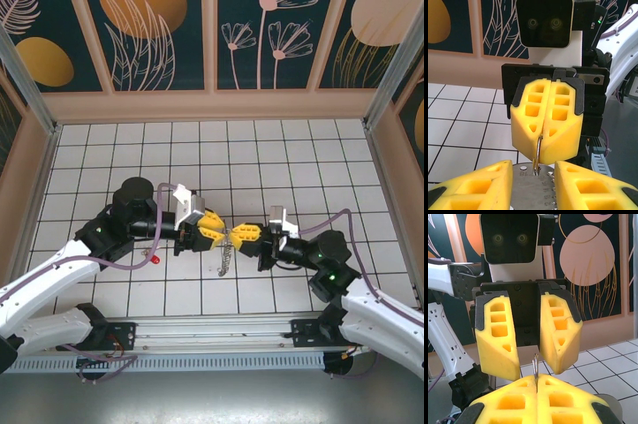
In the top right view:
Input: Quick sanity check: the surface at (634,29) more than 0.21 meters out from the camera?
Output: Yep.
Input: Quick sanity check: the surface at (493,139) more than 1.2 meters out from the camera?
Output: Nope.
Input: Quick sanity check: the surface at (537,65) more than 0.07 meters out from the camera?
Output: Yep.
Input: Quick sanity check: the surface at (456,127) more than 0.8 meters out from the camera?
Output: Nope.
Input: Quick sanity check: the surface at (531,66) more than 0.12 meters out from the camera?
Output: Yep.
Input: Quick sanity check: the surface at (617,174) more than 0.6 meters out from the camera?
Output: Nope.
